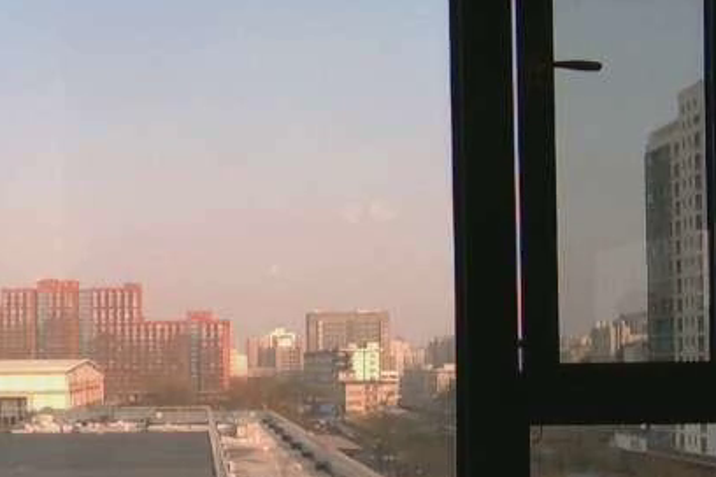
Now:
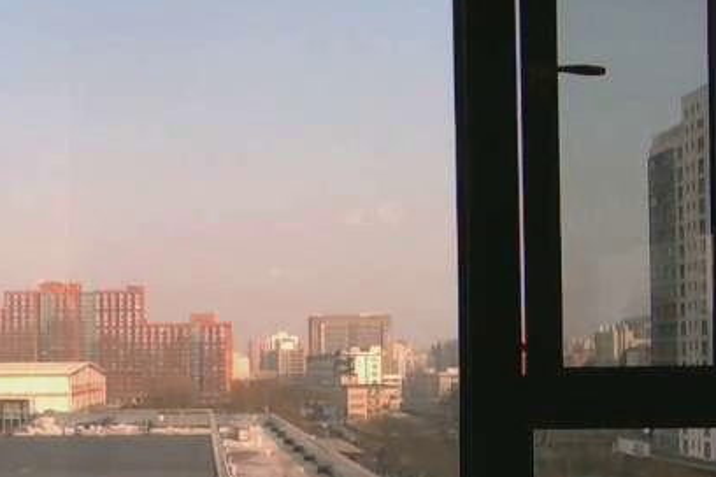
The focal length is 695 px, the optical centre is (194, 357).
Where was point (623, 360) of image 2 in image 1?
[620, 356]
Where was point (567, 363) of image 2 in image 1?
[564, 359]
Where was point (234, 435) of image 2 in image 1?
[232, 432]
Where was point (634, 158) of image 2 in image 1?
[631, 154]
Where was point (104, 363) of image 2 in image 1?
[101, 361]
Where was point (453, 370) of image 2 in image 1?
[450, 367]
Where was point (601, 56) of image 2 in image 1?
[596, 52]
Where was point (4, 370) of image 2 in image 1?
[2, 369]
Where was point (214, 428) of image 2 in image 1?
[213, 425]
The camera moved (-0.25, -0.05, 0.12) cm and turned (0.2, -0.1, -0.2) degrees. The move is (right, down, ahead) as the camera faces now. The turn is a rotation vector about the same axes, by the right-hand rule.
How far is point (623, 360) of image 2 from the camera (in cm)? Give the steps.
Same point in image 1: (620, 356)
Lens distortion: small
With the camera's turn undone = (620, 356) rotated by (-0.2, 0.1, 0.2) degrees = (622, 360)
Parallax in x = 622 - 623 = -1 px, too small to triangulate
Depth ≈ 142.5 cm
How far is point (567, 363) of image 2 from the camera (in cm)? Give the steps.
Same point in image 1: (564, 359)
Lens distortion: small
With the camera's turn undone = (564, 359) rotated by (-0.2, 0.1, 0.2) degrees = (566, 363)
Parallax in x = 566 - 567 = -1 px, too small to triangulate
Depth ≈ 142.2 cm
